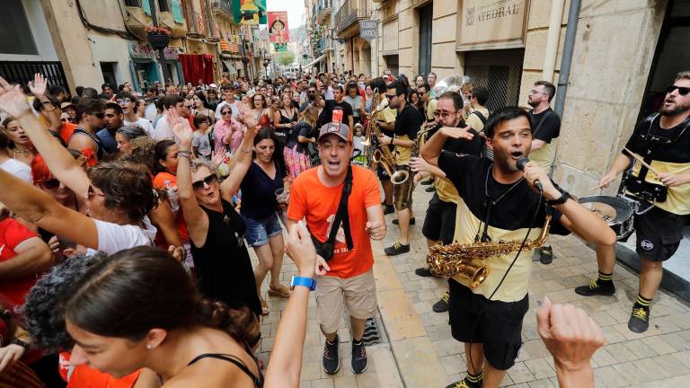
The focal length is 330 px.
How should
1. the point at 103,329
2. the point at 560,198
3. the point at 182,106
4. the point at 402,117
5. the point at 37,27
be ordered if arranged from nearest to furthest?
the point at 103,329
the point at 560,198
the point at 402,117
the point at 182,106
the point at 37,27

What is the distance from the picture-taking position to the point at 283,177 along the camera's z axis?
3844 millimetres

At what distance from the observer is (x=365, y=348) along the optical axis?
3.14 metres

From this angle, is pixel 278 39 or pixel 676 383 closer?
pixel 676 383

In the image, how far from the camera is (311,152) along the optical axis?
675cm

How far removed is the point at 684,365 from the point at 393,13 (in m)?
14.3

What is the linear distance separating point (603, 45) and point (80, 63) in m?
14.0

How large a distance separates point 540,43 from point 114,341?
22.2 feet

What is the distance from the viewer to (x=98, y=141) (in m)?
4.52

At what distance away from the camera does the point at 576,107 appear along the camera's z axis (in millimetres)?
4836

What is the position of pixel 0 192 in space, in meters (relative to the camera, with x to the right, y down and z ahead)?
(-1.62, -0.01, 1.54)

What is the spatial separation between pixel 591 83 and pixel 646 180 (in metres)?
2.15

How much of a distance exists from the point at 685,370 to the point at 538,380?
1.20 meters

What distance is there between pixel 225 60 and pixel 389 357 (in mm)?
40645

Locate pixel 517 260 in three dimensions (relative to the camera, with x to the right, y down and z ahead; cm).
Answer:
(108, 42, 205)

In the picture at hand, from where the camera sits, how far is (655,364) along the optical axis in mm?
2742

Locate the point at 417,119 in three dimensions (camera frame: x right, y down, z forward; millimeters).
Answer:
(1059, -1099, 4812)

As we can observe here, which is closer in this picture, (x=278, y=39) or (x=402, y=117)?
(x=402, y=117)

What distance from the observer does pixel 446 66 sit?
9.13 metres

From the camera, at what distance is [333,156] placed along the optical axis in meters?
2.46

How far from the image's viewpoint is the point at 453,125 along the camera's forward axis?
3.37 meters

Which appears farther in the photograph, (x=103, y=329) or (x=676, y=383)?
(x=676, y=383)

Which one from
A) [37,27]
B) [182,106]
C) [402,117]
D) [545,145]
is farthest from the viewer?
[37,27]
